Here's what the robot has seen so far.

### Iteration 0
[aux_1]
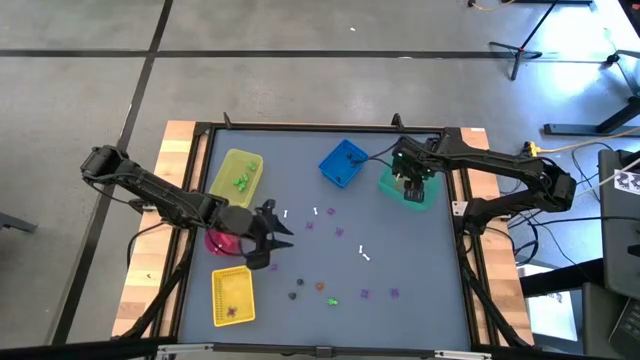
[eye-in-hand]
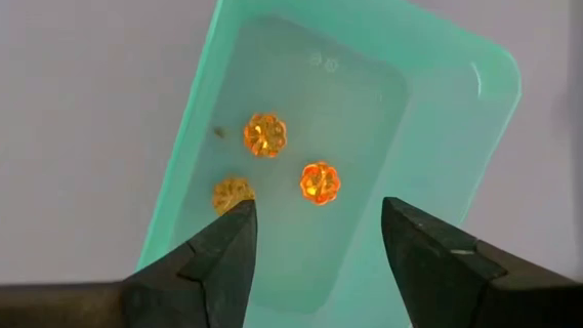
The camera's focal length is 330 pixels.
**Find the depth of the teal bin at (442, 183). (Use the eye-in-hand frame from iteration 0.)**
~170 millimeters.


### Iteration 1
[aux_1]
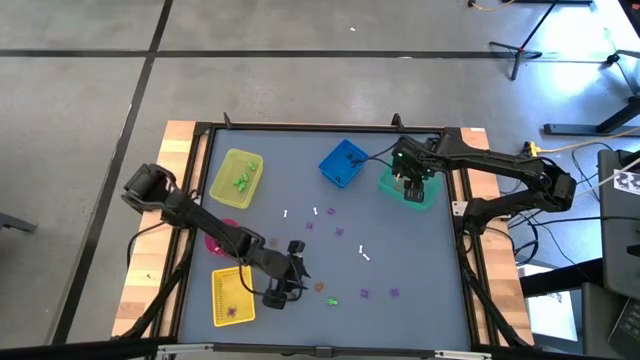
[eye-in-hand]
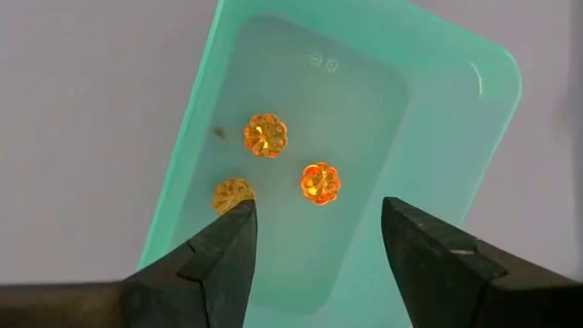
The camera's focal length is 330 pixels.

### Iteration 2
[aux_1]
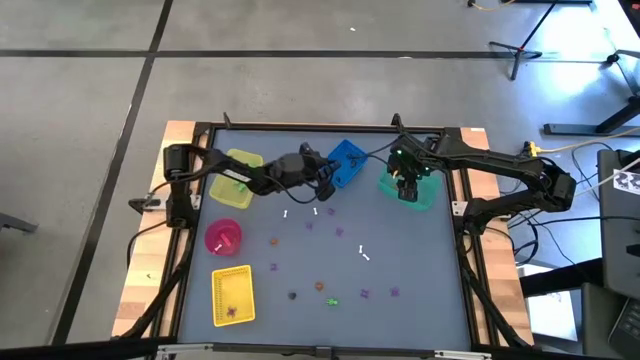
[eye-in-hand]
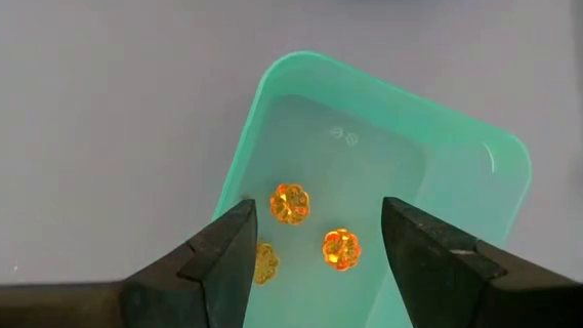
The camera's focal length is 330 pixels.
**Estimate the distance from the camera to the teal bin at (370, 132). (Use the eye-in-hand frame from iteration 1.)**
~198 millimeters.

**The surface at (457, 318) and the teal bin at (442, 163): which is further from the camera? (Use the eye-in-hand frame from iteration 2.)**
The teal bin at (442, 163).

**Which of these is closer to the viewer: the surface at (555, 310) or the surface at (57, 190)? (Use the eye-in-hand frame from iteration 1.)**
The surface at (555, 310).

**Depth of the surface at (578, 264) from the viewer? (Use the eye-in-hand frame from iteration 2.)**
~230 millimeters.

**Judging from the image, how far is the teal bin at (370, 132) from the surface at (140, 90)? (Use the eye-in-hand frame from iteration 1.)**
~128 millimeters.

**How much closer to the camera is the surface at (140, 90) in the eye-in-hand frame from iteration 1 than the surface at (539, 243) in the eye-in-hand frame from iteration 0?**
73 millimeters.

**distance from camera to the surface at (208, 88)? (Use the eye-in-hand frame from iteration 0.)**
~174 millimeters.

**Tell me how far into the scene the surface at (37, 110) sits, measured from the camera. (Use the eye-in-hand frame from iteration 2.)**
~176 millimeters.

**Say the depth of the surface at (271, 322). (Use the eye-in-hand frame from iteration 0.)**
~211 millimeters.

